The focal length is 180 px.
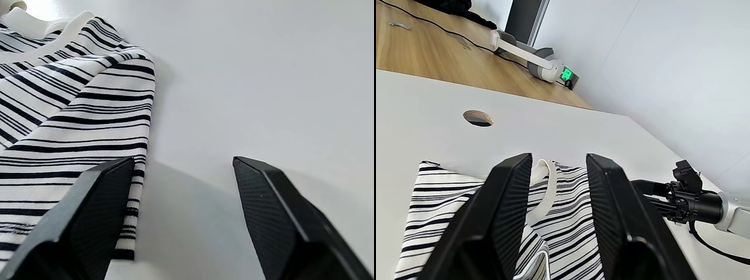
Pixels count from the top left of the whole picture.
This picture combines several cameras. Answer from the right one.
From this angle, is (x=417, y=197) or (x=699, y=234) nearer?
(x=417, y=197)

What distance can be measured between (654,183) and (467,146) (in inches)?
12.66

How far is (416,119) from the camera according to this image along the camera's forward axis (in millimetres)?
238

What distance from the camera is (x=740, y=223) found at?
0.881ft

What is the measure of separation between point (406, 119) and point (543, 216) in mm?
218

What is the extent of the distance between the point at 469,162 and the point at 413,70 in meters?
0.261

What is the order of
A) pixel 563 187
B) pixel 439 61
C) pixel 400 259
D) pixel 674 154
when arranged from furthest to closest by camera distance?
1. pixel 674 154
2. pixel 439 61
3. pixel 563 187
4. pixel 400 259

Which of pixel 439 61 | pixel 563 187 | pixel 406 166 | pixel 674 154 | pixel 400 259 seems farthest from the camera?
pixel 674 154

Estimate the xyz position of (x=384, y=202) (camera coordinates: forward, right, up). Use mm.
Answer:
(153, -158, -46)

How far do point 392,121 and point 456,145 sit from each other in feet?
0.258

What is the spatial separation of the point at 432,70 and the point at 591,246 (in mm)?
444

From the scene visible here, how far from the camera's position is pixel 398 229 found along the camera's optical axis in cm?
14.4

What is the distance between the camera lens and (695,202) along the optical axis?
0.287 m

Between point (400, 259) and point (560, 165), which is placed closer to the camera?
point (400, 259)

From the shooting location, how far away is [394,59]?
33.3cm

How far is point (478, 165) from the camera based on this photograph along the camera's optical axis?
22.9 cm

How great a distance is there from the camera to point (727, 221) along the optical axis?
274 millimetres

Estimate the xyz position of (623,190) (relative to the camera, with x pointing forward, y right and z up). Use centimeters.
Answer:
(6.2, 2.1, -1.4)

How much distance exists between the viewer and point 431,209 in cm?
15.6

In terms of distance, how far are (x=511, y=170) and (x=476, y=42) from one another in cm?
78.1

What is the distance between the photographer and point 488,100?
364 millimetres

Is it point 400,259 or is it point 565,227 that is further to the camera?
point 565,227

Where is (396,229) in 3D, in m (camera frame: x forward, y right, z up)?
(0.143, -0.137, -0.065)
